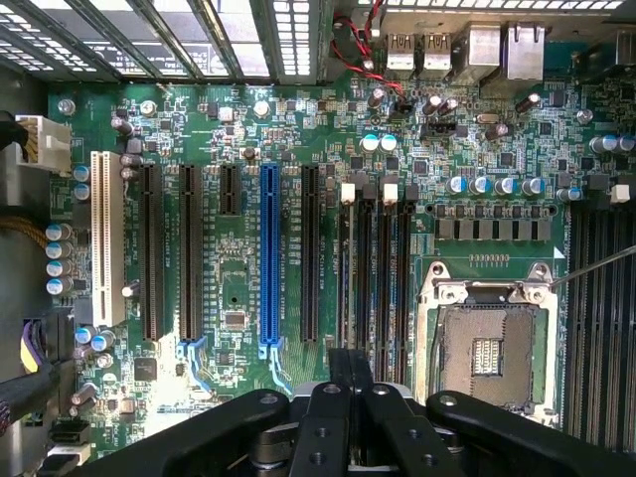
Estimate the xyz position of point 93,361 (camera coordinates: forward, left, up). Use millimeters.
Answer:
(206, 119, -63)

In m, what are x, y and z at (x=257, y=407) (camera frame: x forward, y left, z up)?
(0.098, 0.015, -0.041)

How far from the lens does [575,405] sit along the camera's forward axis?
0.211 meters

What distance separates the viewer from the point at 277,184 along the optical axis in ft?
0.641

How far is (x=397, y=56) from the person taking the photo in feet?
0.611

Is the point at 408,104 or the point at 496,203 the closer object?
the point at 408,104

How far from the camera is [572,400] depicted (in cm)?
21.0

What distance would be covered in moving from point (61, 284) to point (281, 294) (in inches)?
4.37

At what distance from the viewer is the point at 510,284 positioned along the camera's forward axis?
0.206 m

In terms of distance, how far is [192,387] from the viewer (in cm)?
20.8

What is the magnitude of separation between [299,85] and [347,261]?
95mm

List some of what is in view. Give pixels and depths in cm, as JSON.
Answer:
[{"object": "empty processor socket", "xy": [486, 353], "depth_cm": 20.8}]

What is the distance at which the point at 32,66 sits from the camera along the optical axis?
0.593 ft

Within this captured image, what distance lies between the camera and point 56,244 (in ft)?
0.638

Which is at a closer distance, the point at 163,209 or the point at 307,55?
the point at 307,55

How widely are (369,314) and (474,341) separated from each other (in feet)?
0.192

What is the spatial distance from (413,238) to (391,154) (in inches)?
1.81

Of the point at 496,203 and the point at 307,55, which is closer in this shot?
the point at 307,55
